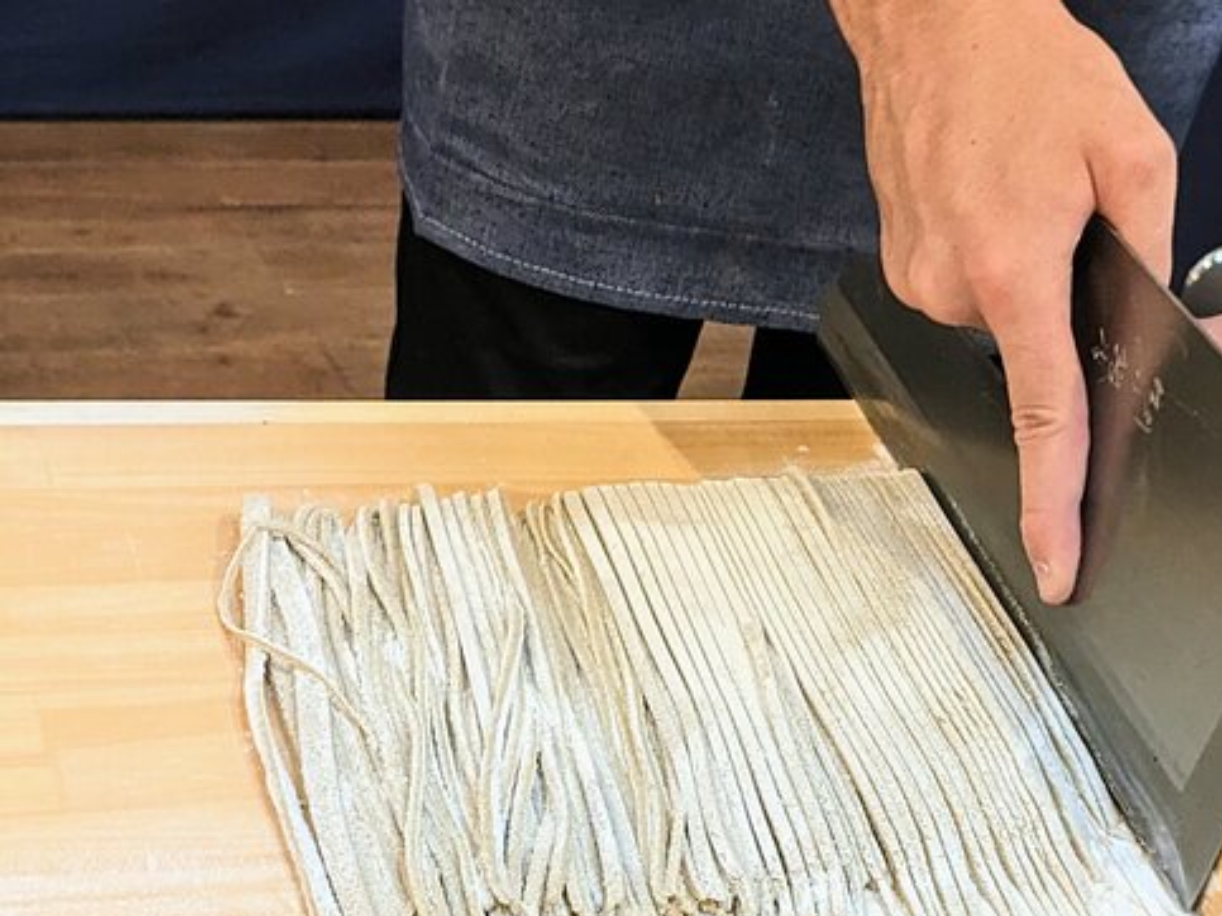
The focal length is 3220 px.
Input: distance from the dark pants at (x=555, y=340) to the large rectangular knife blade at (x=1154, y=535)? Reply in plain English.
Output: Straight-line distance, the dark pants at (x=555, y=340) to the large rectangular knife blade at (x=1154, y=535): 0.5 m.
